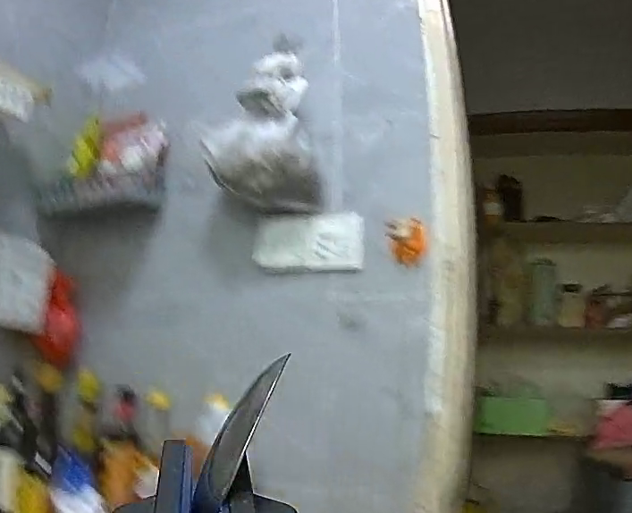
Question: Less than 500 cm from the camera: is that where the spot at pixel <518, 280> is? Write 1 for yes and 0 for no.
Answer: 1

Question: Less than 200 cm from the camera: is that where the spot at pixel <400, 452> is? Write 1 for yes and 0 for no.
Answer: 1

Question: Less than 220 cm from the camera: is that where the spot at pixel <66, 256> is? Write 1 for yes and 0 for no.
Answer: 1

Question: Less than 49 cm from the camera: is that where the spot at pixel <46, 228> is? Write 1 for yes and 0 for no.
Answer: 0

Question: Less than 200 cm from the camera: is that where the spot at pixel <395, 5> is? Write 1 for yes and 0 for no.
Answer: 1

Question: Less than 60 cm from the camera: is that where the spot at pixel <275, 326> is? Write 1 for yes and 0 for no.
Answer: 0

